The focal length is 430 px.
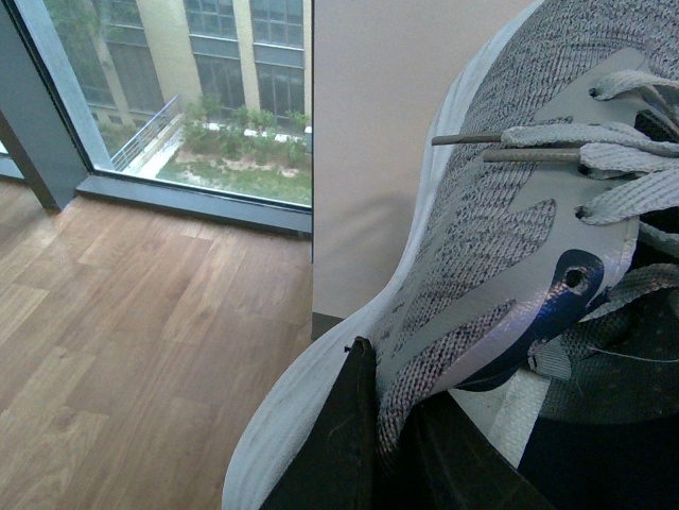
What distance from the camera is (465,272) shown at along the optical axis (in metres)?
0.075

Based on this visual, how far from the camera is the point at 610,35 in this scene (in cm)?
10.5

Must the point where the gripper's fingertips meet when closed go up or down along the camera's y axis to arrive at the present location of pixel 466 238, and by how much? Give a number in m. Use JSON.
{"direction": "up", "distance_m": 0.025}

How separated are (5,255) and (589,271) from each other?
151.1cm

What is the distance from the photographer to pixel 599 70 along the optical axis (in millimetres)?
98

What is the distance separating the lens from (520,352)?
0.070 metres

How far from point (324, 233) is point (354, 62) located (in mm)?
303

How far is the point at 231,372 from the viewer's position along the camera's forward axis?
3.299 ft

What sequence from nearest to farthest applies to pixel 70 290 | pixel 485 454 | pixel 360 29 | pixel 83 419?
1. pixel 485 454
2. pixel 360 29
3. pixel 83 419
4. pixel 70 290

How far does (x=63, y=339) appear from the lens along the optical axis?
1031 millimetres

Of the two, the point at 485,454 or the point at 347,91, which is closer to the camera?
the point at 485,454

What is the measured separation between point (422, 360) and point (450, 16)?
1.511 feet

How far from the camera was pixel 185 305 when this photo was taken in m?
1.131

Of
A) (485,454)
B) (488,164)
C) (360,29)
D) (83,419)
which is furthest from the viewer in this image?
(83,419)

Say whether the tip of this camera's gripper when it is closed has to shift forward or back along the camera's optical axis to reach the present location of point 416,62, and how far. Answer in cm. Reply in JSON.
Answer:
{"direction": "forward", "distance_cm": 37.4}

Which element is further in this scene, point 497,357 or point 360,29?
point 360,29

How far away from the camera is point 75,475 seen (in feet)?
2.704

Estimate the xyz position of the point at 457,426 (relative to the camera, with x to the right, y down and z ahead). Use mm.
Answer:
(20, 27, 70)

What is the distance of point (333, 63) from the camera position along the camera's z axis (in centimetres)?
50.2

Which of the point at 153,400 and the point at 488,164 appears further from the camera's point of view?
the point at 153,400

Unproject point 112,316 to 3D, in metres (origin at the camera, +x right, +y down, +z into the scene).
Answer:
(-0.586, 0.145, 1.089)

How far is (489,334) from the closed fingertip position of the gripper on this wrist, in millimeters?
38

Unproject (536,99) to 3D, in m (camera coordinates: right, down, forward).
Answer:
(0.046, -0.038, 0.099)

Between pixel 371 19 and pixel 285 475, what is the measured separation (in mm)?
492

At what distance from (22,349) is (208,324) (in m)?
0.432

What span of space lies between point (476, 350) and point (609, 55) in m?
0.084

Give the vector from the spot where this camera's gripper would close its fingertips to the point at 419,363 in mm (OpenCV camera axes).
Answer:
(4, -4, -33)
